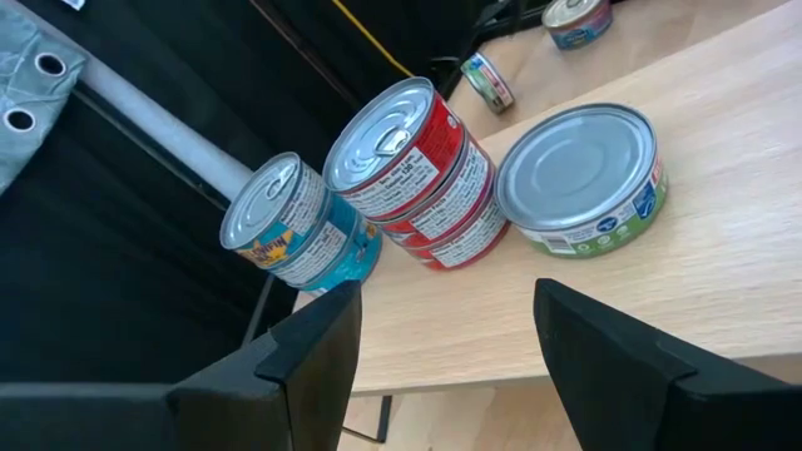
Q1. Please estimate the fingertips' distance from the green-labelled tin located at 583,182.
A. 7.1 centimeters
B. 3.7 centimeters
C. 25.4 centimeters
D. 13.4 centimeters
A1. D. 13.4 centimeters

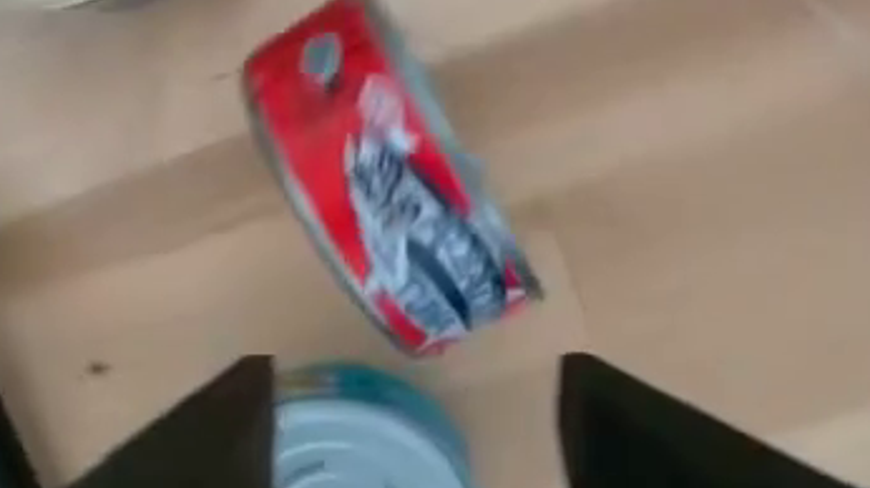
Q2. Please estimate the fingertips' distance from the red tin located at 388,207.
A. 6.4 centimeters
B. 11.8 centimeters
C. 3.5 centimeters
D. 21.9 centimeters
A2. A. 6.4 centimeters

